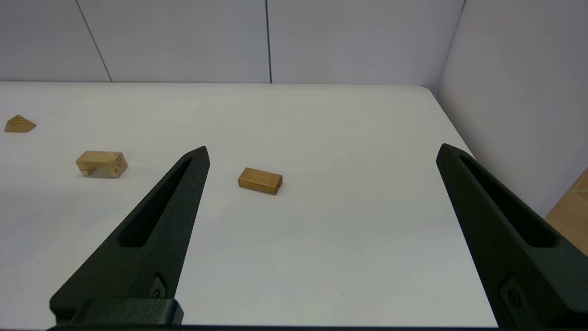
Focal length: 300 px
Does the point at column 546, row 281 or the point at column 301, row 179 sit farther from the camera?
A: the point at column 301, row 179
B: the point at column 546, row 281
A: the point at column 301, row 179
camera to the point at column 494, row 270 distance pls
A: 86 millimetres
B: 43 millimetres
A: 86 millimetres
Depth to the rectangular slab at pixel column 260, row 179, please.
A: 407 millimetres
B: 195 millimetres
A: 407 millimetres
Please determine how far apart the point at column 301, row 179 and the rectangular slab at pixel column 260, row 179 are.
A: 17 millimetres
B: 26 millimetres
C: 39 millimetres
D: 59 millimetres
D: 59 millimetres
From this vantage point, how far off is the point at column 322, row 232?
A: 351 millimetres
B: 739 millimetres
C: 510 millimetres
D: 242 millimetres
A: 351 millimetres
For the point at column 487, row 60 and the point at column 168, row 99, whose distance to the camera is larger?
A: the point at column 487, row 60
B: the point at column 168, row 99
B: the point at column 168, row 99
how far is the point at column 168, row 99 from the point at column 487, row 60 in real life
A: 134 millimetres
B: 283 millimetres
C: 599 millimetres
C: 599 millimetres
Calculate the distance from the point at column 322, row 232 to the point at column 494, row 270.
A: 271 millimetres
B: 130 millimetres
A: 271 millimetres
